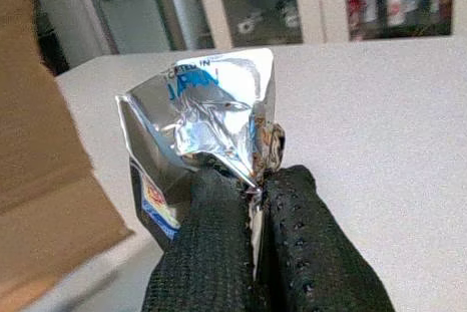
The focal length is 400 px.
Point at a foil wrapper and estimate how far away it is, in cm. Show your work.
Pixel: (203, 112)
Edge pixels: (130, 157), (281, 130)
Size in the image = sqrt((281 - 130)^2 + (157 - 130)^2) = 153 px
Actual size: about 4.2 cm
Depth = focal length * actual size / size in the image = 400 * 4.2 / 153 = 11.0 cm
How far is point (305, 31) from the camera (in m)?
1.005
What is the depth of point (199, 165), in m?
0.103
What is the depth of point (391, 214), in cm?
26.8
